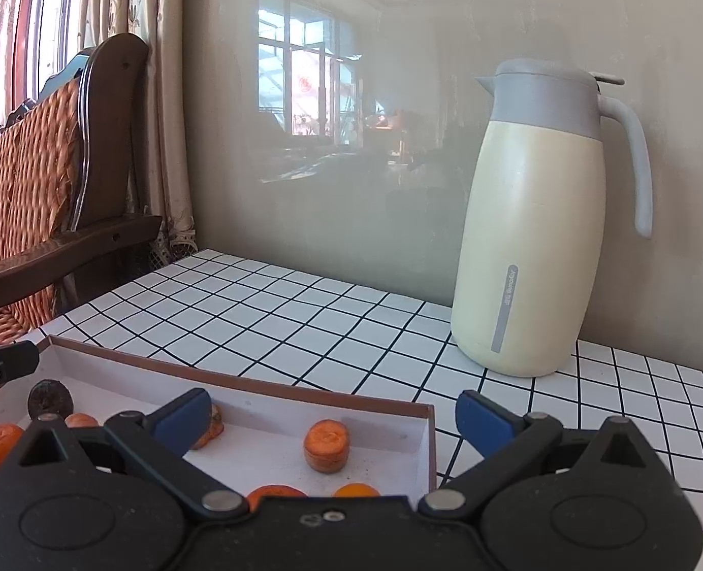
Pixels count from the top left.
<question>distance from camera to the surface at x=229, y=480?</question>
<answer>20.6 centimetres</answer>
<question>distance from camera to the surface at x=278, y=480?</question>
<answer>21.0 centimetres</answer>
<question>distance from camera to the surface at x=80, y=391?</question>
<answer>25.9 centimetres</answer>
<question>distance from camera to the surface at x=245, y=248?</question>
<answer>61.9 centimetres</answer>
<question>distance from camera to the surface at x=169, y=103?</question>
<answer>53.4 centimetres</answer>
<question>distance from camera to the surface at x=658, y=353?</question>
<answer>34.9 centimetres</answer>
